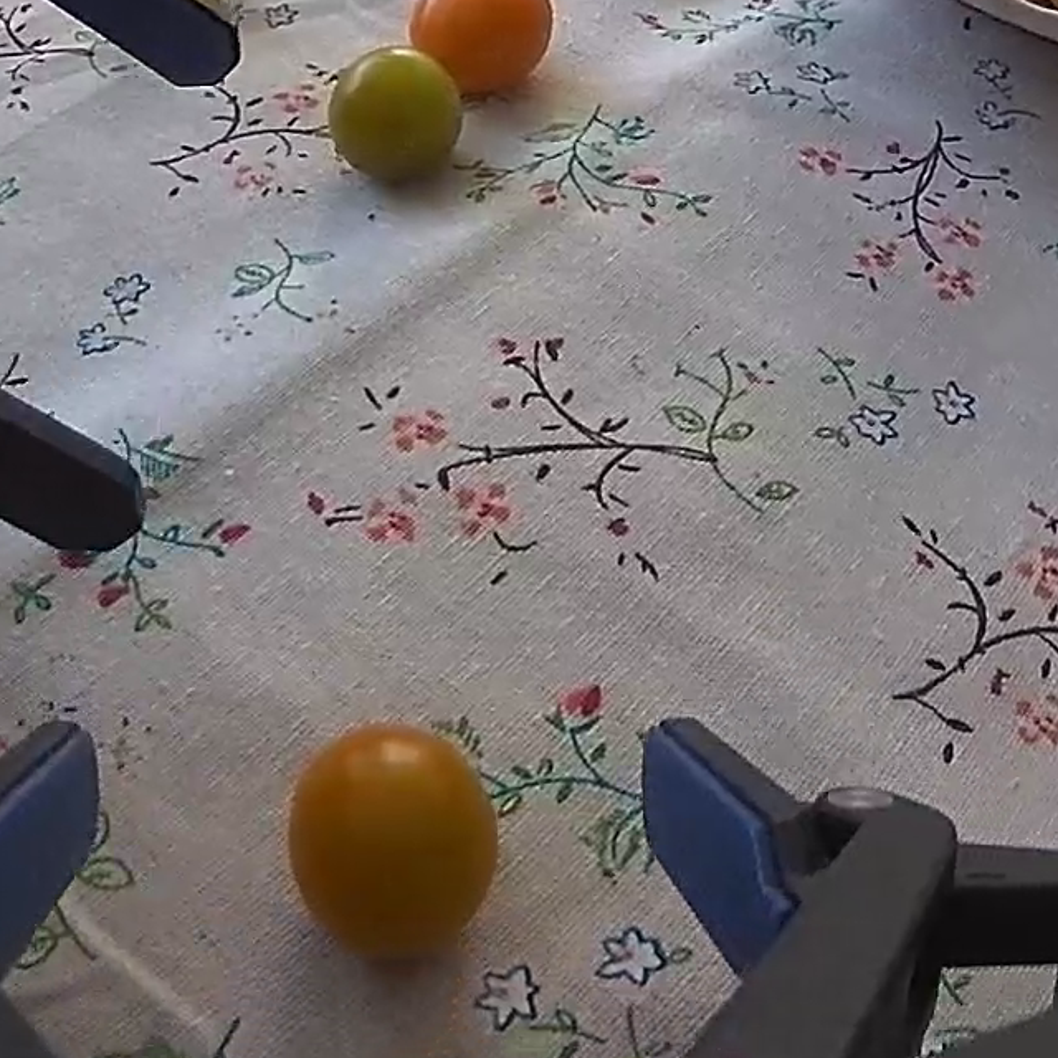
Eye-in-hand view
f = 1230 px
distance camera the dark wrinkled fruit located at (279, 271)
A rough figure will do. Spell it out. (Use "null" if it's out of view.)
null
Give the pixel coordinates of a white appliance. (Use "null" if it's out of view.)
null
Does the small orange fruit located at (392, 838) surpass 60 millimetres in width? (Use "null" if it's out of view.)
No.
